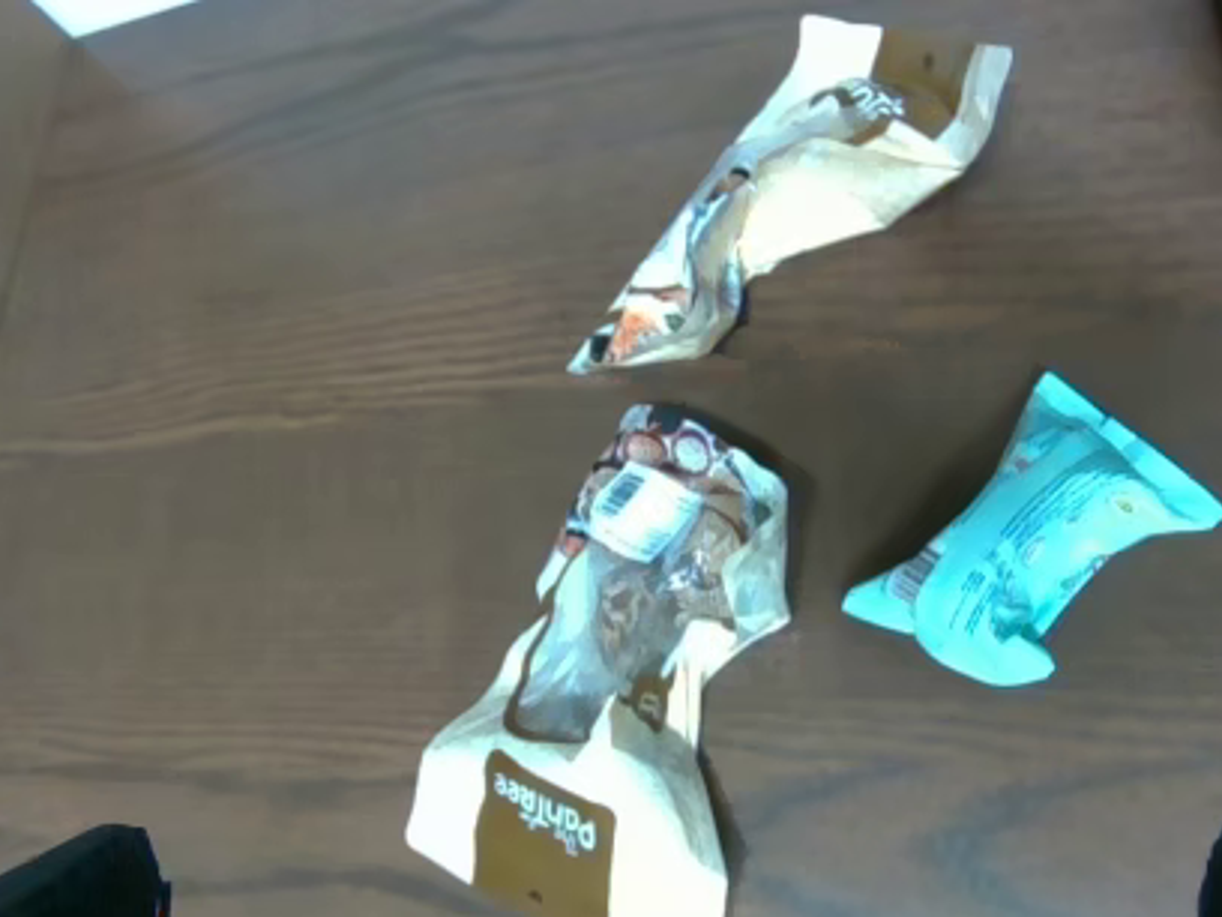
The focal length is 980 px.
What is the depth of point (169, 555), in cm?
54.3
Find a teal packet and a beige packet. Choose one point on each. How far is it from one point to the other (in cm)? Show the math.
Teal packet: at (1088, 492), depth ≈ 34.8 cm
Beige packet: at (564, 810), depth ≈ 37.7 cm
Offset across the image ≈ 22.5 cm
Depth offset = 37.7 - 34.8 = 2.9 cm
Distance = √(offset across the image² + depth offset²) = √(22.5² + 2.9²) = 22.7 cm
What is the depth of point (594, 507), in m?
0.428
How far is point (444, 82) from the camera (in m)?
0.582
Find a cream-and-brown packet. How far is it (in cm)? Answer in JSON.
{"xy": [864, 136], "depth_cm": 40.9}
